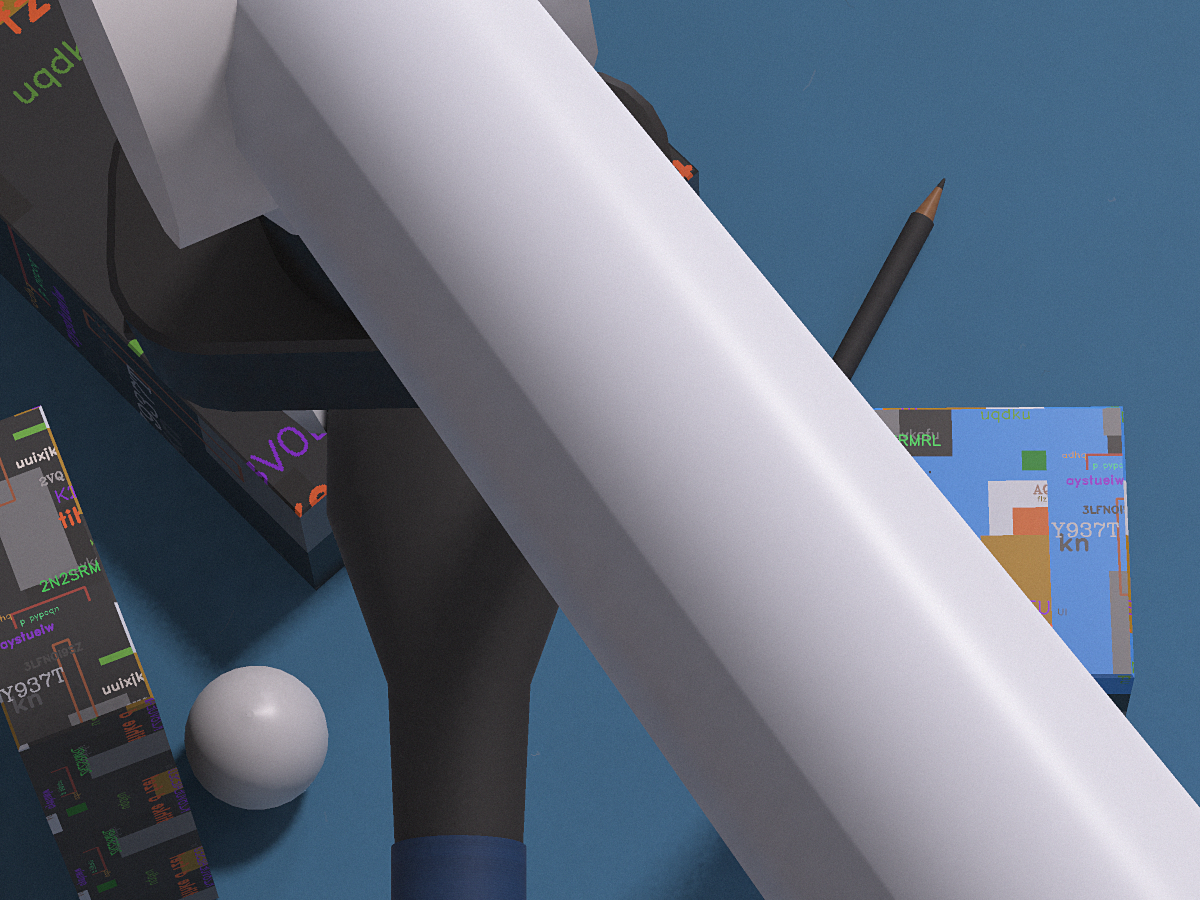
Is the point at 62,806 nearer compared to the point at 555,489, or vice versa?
the point at 555,489

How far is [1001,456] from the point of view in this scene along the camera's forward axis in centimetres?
126.4

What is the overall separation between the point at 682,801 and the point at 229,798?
0.136 meters

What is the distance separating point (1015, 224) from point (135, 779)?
0.362 m

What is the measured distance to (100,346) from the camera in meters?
1.484

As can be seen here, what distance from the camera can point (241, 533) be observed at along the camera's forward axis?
149.2 centimetres

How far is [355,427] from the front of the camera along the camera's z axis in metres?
1.077

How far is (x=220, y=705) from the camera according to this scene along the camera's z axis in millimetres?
1428

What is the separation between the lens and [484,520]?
41.91 inches

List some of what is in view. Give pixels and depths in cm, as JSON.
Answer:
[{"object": "ball", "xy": [256, 737], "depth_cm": 142.3}]

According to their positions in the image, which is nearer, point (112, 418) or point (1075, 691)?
point (1075, 691)

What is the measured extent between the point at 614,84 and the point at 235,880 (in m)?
0.551

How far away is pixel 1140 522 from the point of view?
4.877 ft

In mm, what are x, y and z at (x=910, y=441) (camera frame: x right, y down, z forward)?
(81, -2, 1267)

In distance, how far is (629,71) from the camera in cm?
155.0

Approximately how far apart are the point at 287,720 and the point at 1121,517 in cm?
29.0

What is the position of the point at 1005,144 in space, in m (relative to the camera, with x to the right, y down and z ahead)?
(0.129, -0.097, 1.537)
